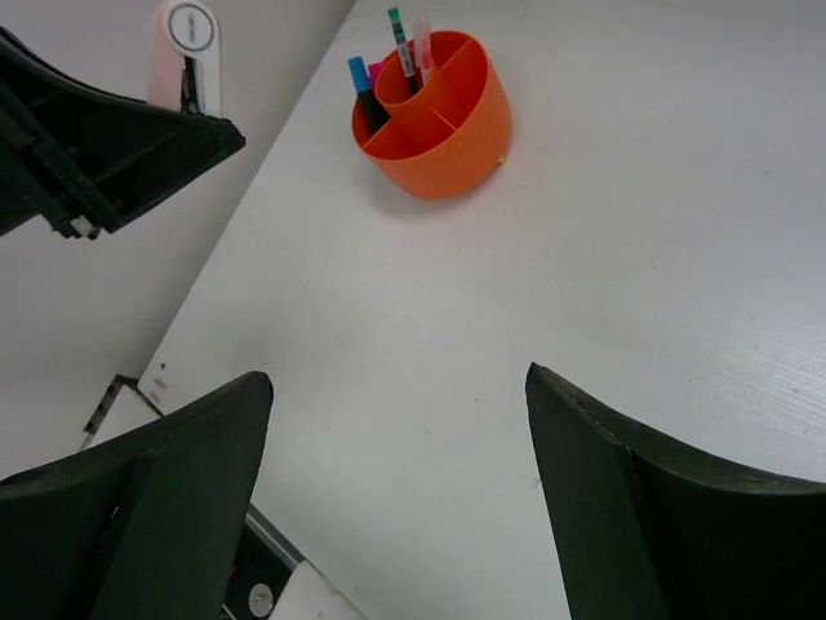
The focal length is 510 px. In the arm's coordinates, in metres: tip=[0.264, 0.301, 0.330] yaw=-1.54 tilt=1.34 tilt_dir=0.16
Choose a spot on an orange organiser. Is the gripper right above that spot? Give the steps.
Orange organiser: at (445, 134)
Where the gripper would land: (596, 482)
Gap right in the image ≈ -0.077 m
Gap up in the image ≈ 0.317 m
Image right, in the arm's axes = (cos(yaw), sin(yaw)) = (cos(-1.54), sin(-1.54)) = (0.031, -1.000)
Image up, in the arm's axes = (-sin(yaw), cos(yaw)) = (1.000, 0.031)
Move = gap right × image right + gap up × image up = -0.077 × (0.031, -1.000) + 0.317 × (1.000, 0.031) = (0.315, 0.087) m
New position = tip + move = (0.264, 0.301) + (0.315, 0.087) = (0.579, 0.388) m
Length of the move = √(0.315² + 0.087²) = 0.327 m
Lined up (within 0.02 m)? 0.327 ≥ 0.02, so no
